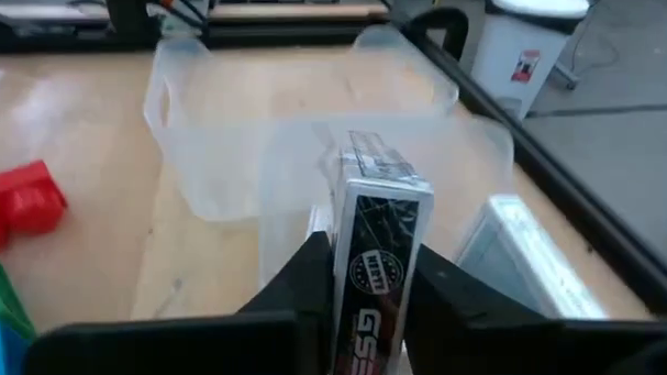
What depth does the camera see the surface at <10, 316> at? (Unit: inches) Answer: 7 in
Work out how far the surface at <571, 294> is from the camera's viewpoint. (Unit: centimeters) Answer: 14 cm
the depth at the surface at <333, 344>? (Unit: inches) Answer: 3 in
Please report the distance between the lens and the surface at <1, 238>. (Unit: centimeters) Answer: 22 cm
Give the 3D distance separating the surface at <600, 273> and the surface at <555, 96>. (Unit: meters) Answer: 2.52 m
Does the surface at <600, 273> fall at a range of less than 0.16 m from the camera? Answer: no
